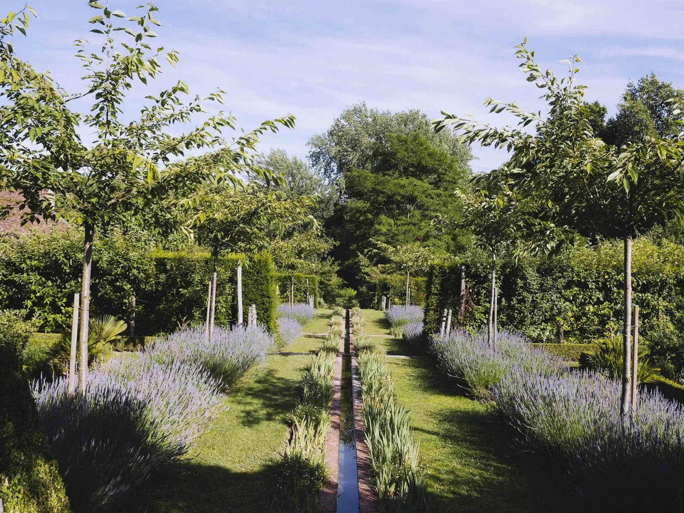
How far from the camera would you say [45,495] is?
302cm

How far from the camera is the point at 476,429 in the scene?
6.98 meters

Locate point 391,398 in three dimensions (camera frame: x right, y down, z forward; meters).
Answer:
(0.70, 2.00, 7.18)

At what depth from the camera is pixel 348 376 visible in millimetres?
10843

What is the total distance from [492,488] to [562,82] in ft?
13.8

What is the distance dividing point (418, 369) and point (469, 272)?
132 inches

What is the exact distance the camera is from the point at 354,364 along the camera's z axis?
11.9 m

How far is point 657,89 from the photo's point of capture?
32.8 metres

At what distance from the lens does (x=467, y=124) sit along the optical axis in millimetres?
5262

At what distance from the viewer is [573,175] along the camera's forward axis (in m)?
5.11

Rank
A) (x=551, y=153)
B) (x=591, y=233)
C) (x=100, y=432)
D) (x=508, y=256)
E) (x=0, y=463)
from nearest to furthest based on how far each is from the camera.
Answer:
(x=0, y=463)
(x=100, y=432)
(x=551, y=153)
(x=591, y=233)
(x=508, y=256)

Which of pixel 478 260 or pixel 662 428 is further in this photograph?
pixel 478 260

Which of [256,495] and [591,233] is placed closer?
[256,495]

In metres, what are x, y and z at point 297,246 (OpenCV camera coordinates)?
(-2.22, -0.48, 25.56)

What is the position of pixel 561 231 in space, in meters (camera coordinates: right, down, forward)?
(2.50, -0.28, 5.78)

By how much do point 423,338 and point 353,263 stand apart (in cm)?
2557

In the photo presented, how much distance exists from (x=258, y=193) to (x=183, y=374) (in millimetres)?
5030

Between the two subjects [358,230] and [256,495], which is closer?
[256,495]

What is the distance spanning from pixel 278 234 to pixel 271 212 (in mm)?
2754

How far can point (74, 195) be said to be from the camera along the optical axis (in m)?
5.35

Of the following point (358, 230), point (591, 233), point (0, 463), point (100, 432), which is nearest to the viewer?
point (0, 463)

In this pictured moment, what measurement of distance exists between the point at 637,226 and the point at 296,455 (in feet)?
14.3

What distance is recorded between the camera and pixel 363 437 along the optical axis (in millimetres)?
6596
